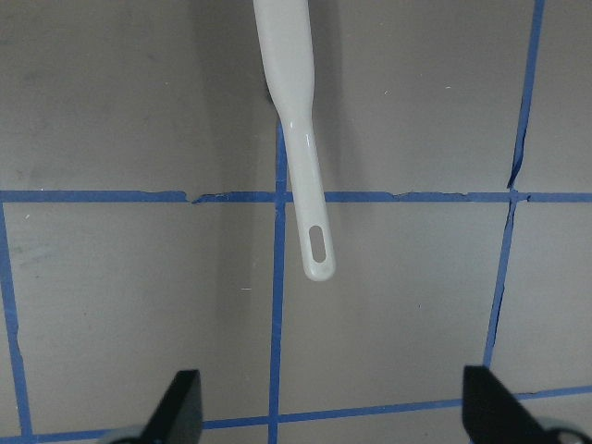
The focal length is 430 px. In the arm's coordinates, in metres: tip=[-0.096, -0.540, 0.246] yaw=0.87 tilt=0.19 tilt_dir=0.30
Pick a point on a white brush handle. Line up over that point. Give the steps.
White brush handle: at (282, 18)
Where the gripper would land: (269, 234)
Gap right in the picture ~ 0.008 m
Gap up in the picture ~ 0.173 m
Picture right, in the arm's axes = (cos(yaw), sin(yaw)) = (cos(0.87), sin(0.87)) = (0.645, 0.764)
Picture up, in the arm's axes = (-sin(yaw), cos(yaw)) = (-0.764, 0.645)
Move = gap right * picture right + gap up * picture up = 0.008 * (0.645, 0.764) + 0.173 * (-0.764, 0.645) = (-0.127, 0.118) m
New position = tip + move = (-0.096, -0.540) + (-0.127, 0.118) = (-0.223, -0.422) m
Distance to move = sqrt((-0.127)**2 + 0.118**2) = 0.173 m
Lined up before the move (within 0.02 m)? 0.173 >= 0.02, so no
